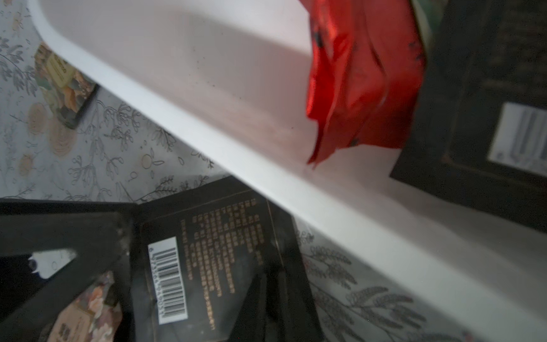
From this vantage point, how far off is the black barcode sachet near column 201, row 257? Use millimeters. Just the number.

106

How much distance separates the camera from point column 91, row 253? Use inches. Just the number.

3.1

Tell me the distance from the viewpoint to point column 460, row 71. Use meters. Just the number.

0.062

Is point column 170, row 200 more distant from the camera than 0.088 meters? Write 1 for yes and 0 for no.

1

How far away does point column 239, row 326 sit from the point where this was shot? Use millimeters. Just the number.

66

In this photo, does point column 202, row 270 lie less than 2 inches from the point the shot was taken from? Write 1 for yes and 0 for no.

0

